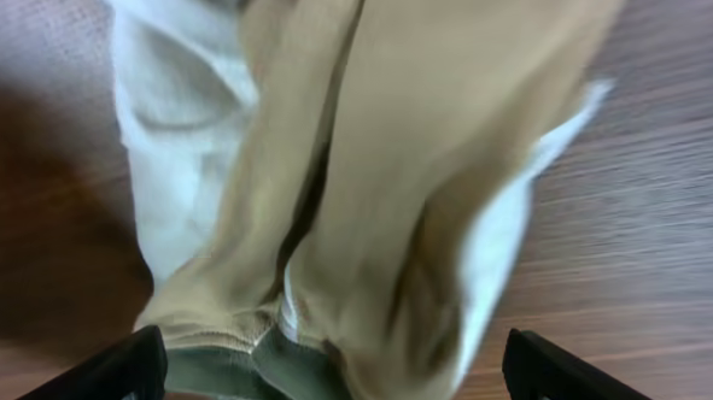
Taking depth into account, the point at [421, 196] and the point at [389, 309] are 47 millimetres apart.
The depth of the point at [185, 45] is 117 millimetres.
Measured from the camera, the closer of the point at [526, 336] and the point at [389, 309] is the point at [526, 336].
